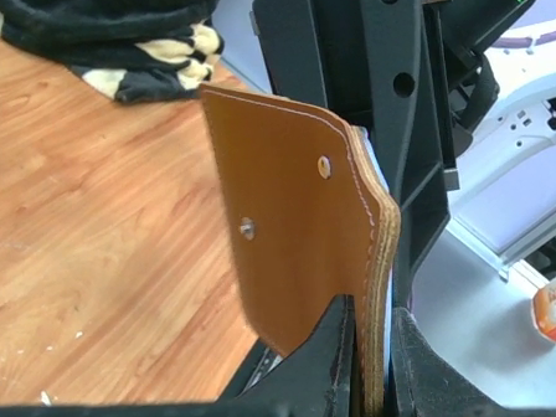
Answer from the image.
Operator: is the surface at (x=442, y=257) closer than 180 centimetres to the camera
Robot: Yes.
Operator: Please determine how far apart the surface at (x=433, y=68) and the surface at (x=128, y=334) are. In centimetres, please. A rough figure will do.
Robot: Somewhere around 42 centimetres.
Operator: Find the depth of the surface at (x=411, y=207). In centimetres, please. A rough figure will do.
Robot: That's 20 centimetres.
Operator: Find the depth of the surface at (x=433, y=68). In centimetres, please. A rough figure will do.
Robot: The camera is 22 centimetres from the surface at (x=433, y=68).
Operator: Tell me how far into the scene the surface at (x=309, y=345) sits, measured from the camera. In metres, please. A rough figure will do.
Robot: Approximately 0.10 metres.
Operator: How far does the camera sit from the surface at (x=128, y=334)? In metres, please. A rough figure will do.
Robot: About 0.54 metres.
